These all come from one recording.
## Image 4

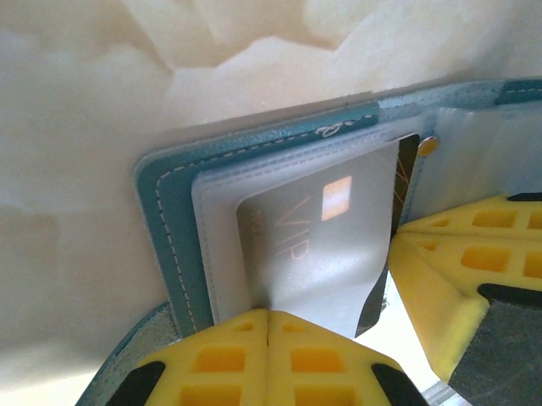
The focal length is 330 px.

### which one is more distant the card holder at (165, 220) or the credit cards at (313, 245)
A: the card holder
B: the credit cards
B

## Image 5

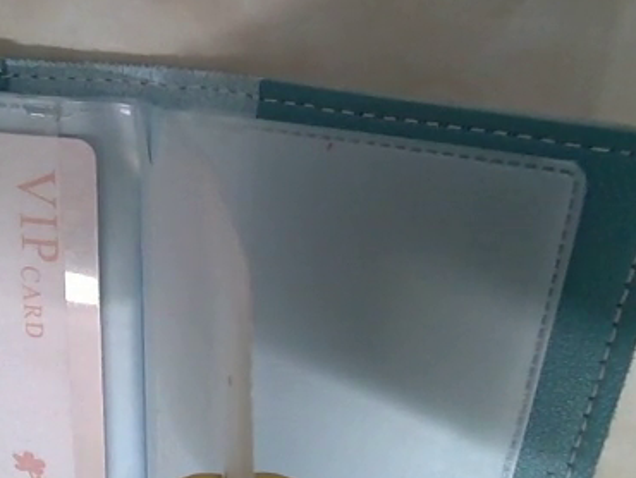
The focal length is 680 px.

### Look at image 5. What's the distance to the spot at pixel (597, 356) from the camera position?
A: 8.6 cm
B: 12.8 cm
B

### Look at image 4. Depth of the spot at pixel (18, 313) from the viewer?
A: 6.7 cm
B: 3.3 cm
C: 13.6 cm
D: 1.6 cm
A

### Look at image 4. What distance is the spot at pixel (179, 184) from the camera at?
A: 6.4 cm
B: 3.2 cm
A

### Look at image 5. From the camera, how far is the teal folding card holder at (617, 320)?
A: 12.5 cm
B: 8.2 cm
A

